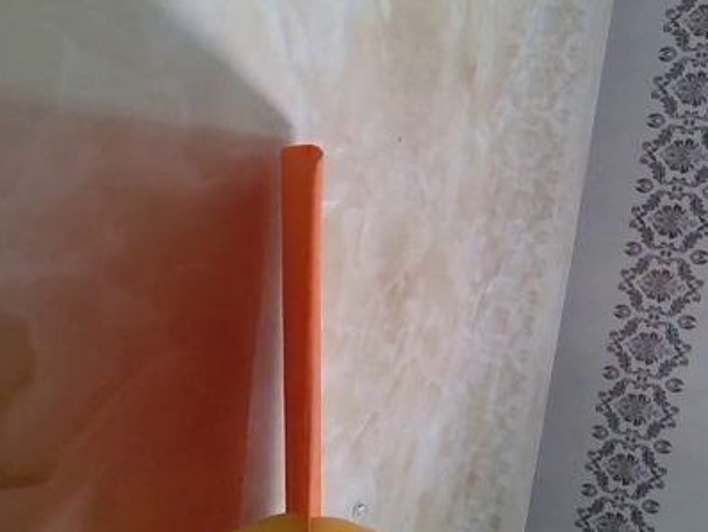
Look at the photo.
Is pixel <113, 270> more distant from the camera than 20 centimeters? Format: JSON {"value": false}
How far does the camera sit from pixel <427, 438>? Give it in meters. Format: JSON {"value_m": 0.275}
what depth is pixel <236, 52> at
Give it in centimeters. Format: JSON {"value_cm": 12.0}
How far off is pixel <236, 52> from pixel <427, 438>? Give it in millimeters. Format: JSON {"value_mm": 193}
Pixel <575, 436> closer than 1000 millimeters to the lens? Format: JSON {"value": true}
